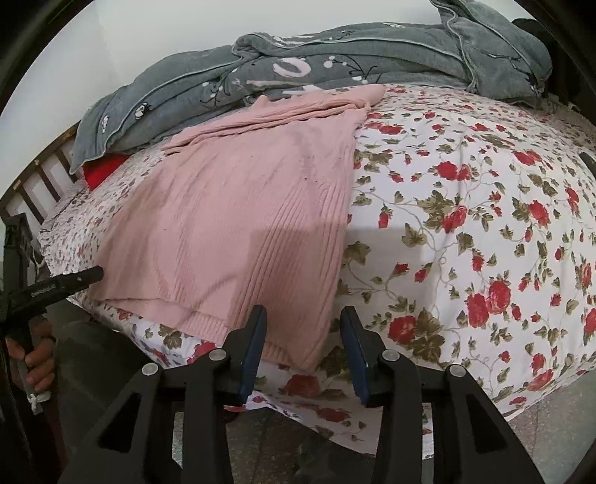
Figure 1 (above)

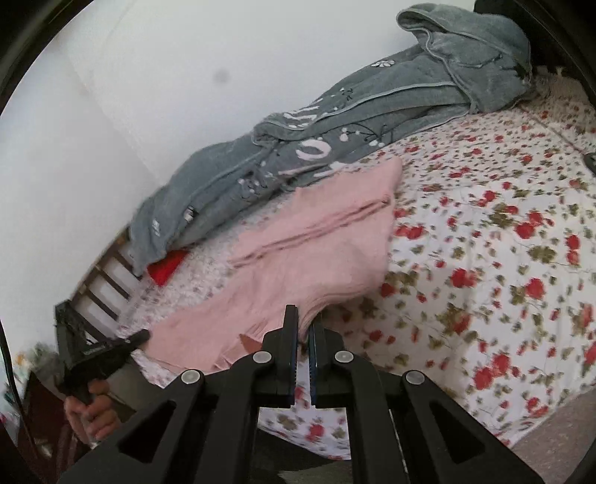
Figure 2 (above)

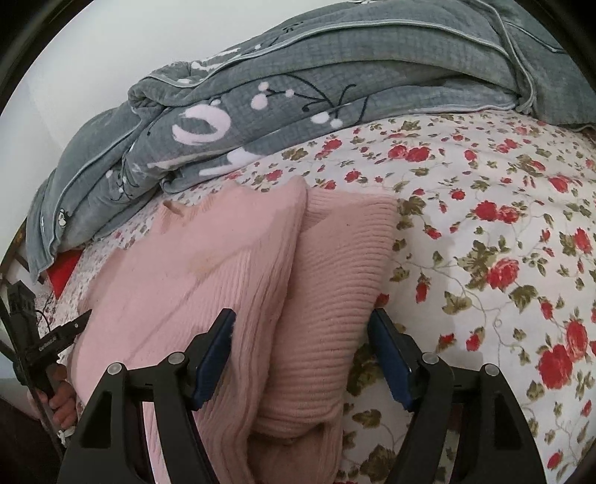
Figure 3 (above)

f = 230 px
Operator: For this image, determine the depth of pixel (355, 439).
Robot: 0.071 m
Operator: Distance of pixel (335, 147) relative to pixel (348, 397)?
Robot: 0.230 m
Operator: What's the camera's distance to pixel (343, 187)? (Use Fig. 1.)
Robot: 0.151 m
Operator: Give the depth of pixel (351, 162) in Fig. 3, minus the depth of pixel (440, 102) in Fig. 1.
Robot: -0.067 m
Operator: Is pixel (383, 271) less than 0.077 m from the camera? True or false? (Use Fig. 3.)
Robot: false
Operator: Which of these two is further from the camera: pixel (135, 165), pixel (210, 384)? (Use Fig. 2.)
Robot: pixel (135, 165)
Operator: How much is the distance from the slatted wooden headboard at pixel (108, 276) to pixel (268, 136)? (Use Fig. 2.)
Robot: 1.016 m
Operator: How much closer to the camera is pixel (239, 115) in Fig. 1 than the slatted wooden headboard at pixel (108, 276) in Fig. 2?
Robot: 0.518 m
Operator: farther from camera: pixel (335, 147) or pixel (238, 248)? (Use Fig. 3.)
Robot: pixel (335, 147)
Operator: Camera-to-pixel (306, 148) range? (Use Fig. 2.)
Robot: 0.596 m
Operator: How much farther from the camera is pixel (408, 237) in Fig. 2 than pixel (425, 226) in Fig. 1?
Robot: 0.134 m
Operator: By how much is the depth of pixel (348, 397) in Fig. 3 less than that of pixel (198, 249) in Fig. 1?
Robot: 0.084 m
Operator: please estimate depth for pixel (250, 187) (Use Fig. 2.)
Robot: 0.713 m
